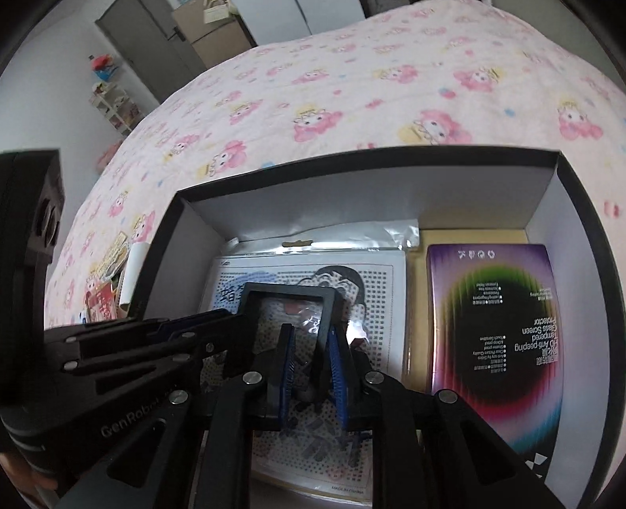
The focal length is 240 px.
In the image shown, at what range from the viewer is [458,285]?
0.135 metres

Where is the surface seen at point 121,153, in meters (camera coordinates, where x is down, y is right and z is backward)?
(-0.461, -0.843, -0.761)

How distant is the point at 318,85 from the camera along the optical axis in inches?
15.45

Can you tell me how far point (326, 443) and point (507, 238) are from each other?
0.205 meters

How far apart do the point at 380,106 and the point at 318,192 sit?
243 millimetres

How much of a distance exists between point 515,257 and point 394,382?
0.133m

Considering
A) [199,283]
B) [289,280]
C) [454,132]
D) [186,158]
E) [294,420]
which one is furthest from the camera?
[186,158]

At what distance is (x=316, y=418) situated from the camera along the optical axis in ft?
0.407

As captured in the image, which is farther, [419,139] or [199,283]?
[419,139]

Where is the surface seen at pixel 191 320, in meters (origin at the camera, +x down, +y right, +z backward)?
(0.038, -0.071, -0.126)

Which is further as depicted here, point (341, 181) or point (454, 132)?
point (454, 132)

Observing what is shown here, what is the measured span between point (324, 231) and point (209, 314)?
0.356ft

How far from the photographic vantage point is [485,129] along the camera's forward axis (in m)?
0.217

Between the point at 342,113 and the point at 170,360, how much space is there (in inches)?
14.39

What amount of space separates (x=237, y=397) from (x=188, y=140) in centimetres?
54.7

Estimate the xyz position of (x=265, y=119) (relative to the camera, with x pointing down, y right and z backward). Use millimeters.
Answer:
(-237, -81, -374)

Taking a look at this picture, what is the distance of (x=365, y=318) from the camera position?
145 mm

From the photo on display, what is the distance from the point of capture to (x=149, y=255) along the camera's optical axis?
0.154 m

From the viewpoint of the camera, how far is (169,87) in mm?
1876

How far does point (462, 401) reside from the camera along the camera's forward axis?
0.059 m

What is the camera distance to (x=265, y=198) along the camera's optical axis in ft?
0.573

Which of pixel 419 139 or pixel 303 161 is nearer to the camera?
pixel 303 161

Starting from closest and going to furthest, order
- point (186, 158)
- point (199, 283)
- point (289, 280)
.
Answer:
point (289, 280) → point (199, 283) → point (186, 158)
